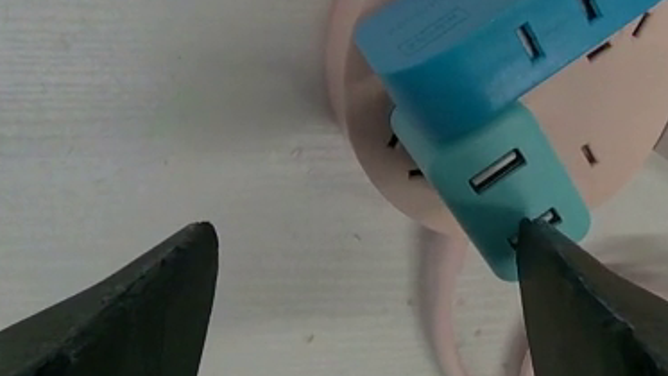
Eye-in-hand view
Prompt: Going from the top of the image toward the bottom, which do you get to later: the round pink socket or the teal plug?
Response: The teal plug

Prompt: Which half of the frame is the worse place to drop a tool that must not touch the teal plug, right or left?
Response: Right

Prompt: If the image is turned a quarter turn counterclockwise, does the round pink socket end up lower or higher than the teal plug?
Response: Higher

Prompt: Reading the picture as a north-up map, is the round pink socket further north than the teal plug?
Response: Yes

